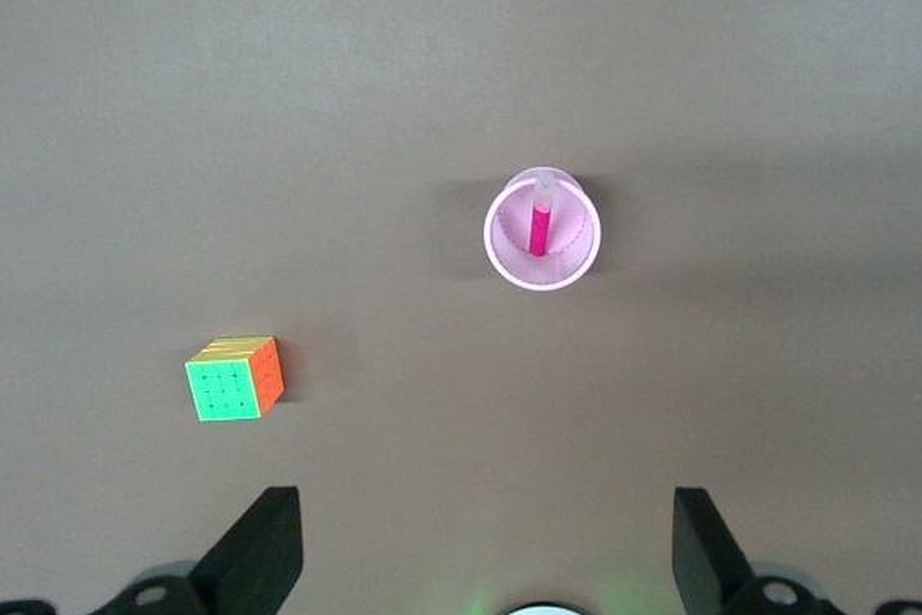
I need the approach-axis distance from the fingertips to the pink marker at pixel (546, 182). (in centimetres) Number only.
32.3
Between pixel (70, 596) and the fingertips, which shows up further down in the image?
pixel (70, 596)
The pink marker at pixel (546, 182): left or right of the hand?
right
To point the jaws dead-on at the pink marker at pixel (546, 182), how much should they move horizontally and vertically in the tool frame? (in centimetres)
2.4 right / 11.3 up
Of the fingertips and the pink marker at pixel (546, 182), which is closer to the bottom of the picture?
the fingertips
